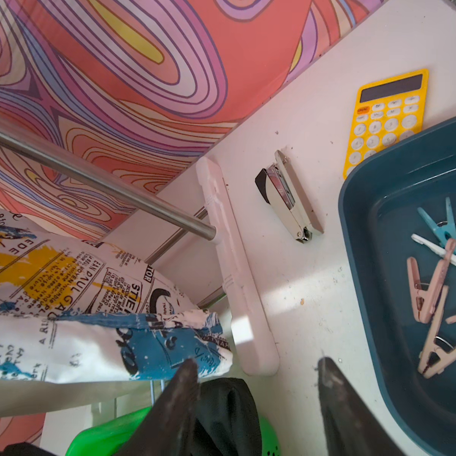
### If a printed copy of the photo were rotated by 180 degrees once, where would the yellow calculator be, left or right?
Left

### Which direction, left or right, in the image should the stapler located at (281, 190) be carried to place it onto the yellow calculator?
Right

